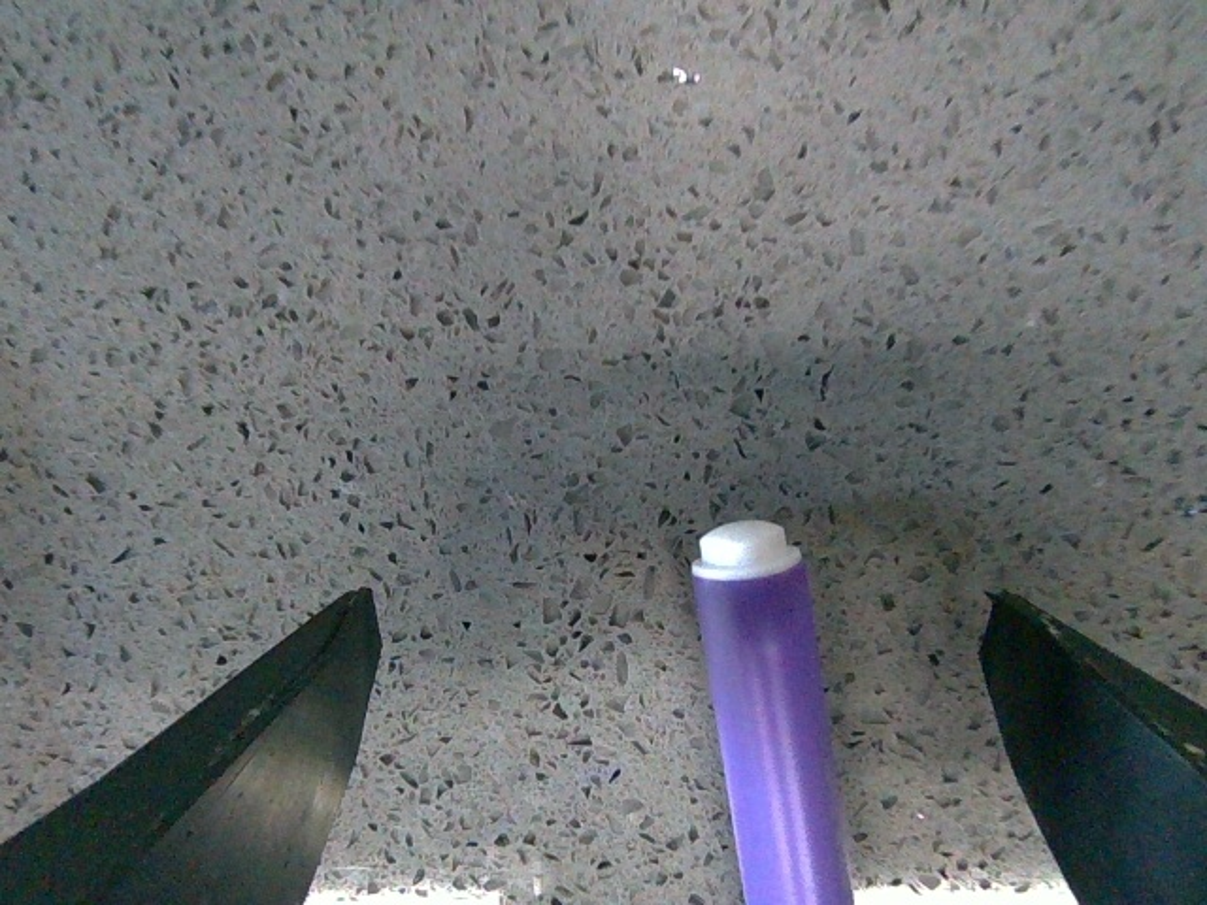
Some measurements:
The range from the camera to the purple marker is 10 cm.
